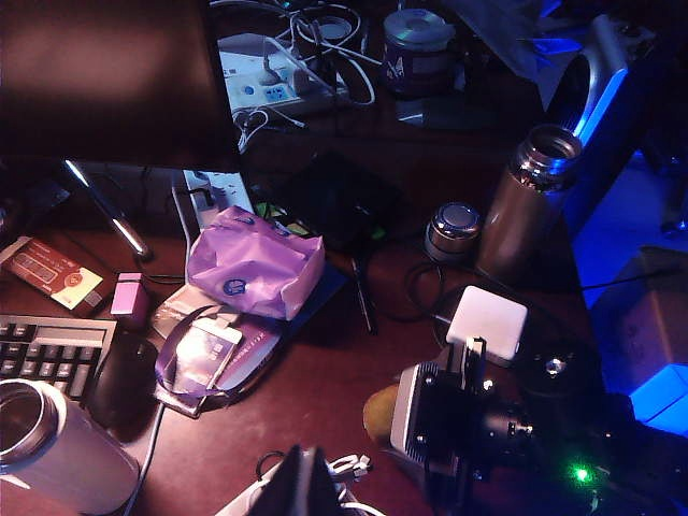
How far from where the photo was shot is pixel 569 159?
494 millimetres

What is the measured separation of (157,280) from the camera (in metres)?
0.636

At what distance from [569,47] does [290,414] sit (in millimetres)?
635

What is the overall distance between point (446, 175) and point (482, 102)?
19.7cm

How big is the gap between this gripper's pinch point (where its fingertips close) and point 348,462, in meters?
0.355

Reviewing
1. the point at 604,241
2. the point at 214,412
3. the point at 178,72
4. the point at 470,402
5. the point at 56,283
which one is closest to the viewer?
the point at 470,402

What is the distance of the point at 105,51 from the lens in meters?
0.447

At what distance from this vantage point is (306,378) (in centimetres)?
56.6

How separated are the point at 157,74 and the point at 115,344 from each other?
11.26 inches

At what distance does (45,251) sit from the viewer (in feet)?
2.069

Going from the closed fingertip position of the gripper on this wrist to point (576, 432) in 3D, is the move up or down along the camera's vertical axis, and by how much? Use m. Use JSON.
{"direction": "down", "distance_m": 0.086}

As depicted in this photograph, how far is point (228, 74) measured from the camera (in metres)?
0.852

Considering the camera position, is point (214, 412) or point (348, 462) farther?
point (214, 412)

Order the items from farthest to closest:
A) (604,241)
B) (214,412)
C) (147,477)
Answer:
(604,241) → (214,412) → (147,477)

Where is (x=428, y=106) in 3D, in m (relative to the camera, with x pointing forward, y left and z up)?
(0.860, -0.132, 0.268)

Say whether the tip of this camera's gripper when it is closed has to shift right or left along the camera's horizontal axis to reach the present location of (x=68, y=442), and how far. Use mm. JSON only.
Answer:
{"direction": "left", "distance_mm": 202}

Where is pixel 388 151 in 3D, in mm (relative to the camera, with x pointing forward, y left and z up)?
(800, -58, 178)

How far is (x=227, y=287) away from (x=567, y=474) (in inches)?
15.11

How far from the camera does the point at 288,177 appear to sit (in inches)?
29.50

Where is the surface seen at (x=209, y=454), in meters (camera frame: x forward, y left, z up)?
(0.515, 0.151, -0.205)

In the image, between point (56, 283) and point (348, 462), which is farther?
point (56, 283)

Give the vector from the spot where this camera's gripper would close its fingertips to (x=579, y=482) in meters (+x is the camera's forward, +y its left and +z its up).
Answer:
(0.274, -0.180, -0.130)

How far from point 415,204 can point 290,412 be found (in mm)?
355

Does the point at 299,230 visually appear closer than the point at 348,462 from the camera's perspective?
No

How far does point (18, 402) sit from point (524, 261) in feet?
1.755

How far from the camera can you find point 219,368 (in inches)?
22.05

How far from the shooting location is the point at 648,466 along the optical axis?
0.350m
